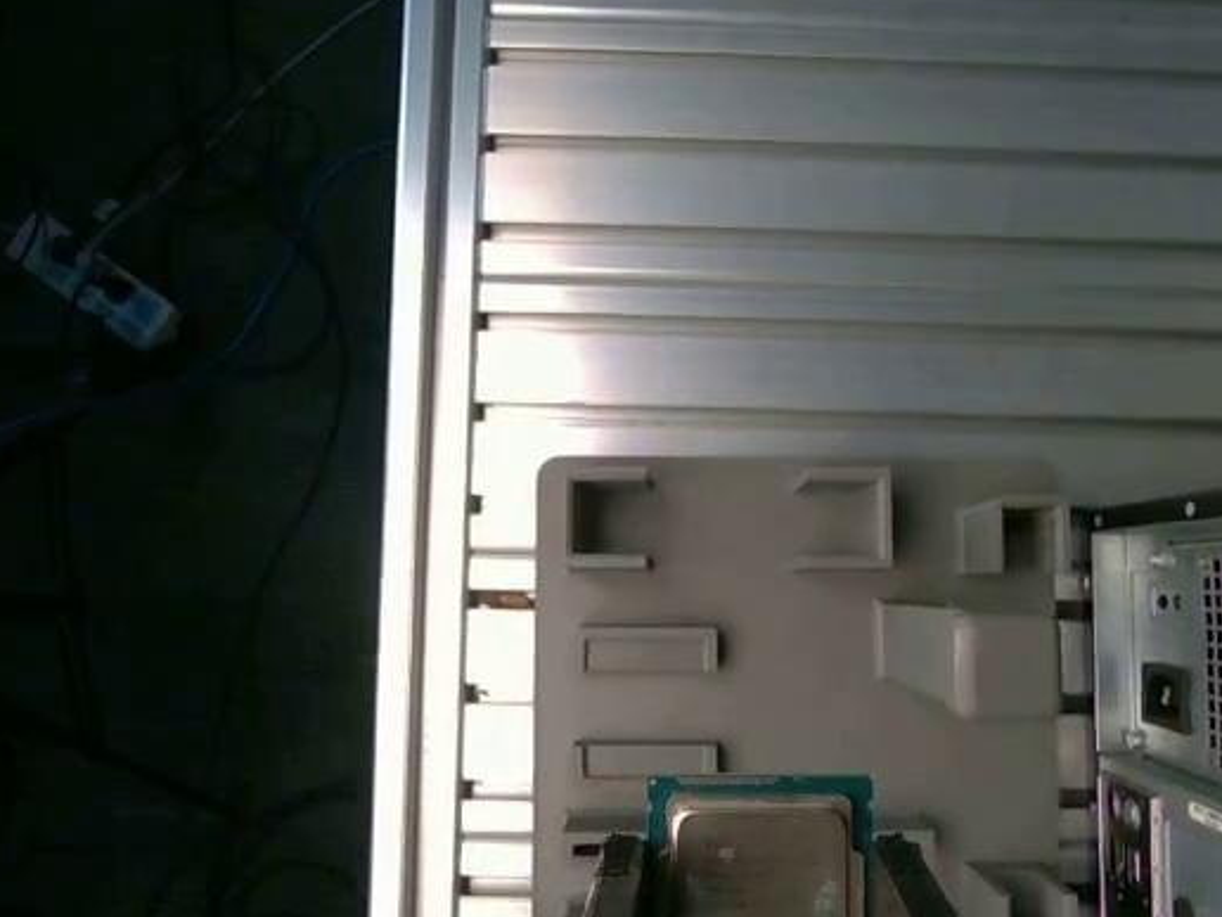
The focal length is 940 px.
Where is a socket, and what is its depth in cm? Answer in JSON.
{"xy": [133, 311], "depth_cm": 122.4}
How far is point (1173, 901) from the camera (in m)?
0.33
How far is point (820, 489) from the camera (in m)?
0.38
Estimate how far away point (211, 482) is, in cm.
123.0
